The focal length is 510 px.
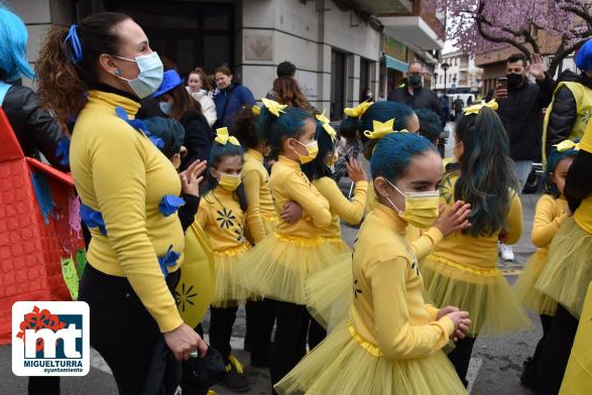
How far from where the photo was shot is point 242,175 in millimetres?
3657

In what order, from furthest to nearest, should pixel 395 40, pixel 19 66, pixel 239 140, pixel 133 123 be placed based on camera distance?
pixel 395 40
pixel 239 140
pixel 19 66
pixel 133 123

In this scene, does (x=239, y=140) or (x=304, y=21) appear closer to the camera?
(x=239, y=140)

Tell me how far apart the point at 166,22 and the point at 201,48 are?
828mm

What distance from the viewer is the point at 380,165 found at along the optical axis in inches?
77.6

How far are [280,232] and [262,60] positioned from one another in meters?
7.76

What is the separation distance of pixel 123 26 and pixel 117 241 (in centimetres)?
77

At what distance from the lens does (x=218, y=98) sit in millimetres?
6682

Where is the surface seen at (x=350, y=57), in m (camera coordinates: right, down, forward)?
(1.75, -4.49, 16.47)

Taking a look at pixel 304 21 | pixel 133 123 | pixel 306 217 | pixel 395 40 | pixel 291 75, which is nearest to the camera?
pixel 133 123

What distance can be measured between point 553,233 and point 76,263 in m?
2.55

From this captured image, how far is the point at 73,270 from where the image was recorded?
2.37 m

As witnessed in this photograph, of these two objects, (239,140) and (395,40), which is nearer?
(239,140)

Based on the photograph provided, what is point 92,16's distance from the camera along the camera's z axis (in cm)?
184

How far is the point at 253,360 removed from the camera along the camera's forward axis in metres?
3.57

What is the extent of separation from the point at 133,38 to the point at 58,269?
3.55 feet

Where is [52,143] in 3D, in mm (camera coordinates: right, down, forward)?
(-1155, -256, 2437)

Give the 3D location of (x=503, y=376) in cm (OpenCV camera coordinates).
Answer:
(139, 120, 343)

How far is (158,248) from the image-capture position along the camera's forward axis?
6.31 ft

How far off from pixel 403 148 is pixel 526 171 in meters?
6.16

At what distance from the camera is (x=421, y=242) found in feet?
7.30

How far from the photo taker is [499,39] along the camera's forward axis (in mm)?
15194

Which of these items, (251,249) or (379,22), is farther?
(379,22)
